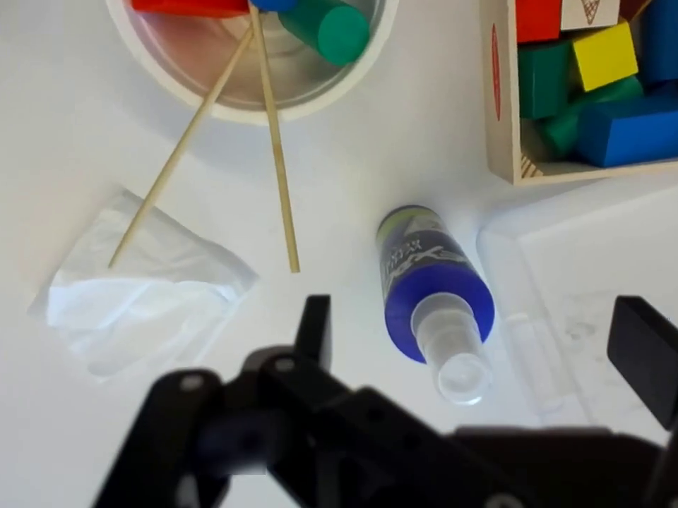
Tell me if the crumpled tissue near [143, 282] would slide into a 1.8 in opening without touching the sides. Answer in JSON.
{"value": false}

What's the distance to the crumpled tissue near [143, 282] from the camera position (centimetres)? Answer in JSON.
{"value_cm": 34.8}

